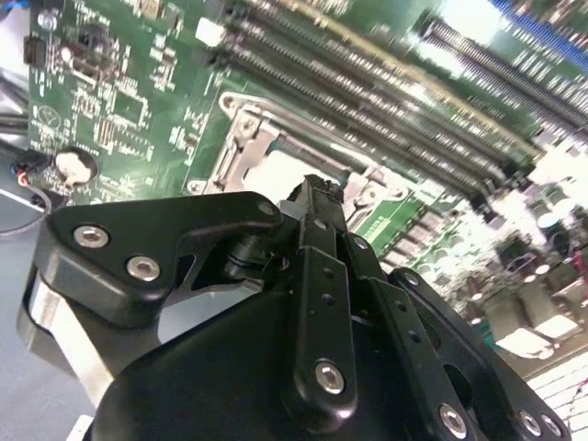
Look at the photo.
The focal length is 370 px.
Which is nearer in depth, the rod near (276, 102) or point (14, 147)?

The rod near (276, 102)

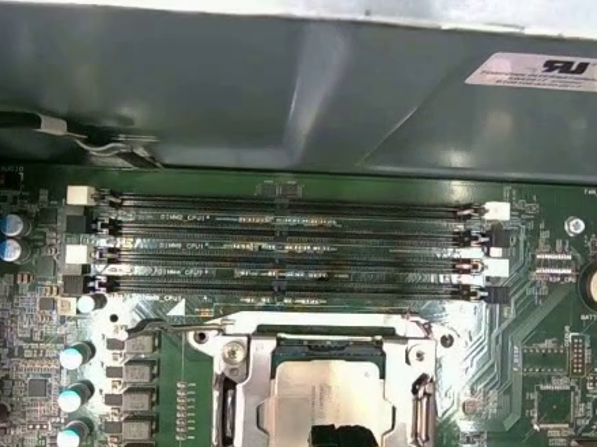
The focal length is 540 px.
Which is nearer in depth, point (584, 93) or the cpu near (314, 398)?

Point (584, 93)

